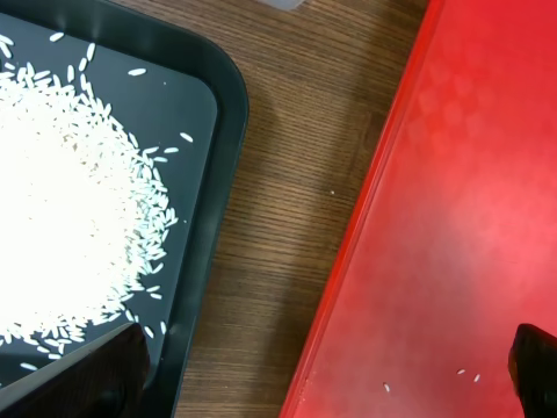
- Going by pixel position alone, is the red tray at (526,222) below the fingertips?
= no
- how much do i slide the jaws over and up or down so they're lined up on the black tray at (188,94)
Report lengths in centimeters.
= left: 6.6 and up: 4.4
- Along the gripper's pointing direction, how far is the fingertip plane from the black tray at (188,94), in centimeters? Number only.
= 10.8
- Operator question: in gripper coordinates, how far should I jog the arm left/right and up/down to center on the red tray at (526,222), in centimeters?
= right: 13.2 and down: 4.7
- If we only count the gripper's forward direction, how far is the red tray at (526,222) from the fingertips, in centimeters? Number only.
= 15.5
